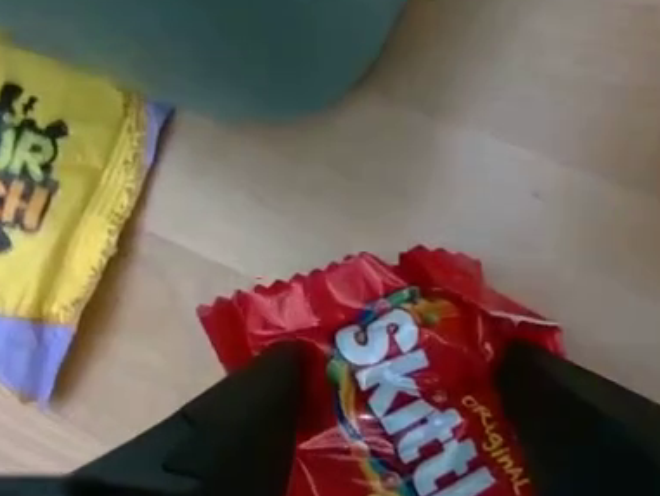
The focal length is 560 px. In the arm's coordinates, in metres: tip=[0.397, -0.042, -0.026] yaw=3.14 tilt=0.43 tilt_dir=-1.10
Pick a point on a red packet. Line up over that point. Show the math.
Red packet: at (413, 415)
Spot straight below the gripper: (406, 357)
Offset right in the picture ≈ 0.004 m
Offset up in the picture ≈ -0.005 m
Picture right, in the arm's axes = (cos(yaw), sin(yaw)) = (cos(3.14), sin(3.14)) = (-1.000, 0.002)
Picture up, in the arm's axes = (-sin(yaw), cos(yaw)) = (-0.002, -1.000)
Move = offset right · picture right + offset up · picture up = 0.004 · (-1.000, 0.002) + (-0.005) · (-0.002, -1.000) = (-0.004, 0.005) m
New position = tip + move = (0.397, -0.042) + (-0.004, 0.005) = (0.393, -0.037) m
Length of the move = √((-0.004)² + 0.005²) = 0.006 m
Lined up to begin with (within 0.02 m)? 0.006 < 0.02, so yes
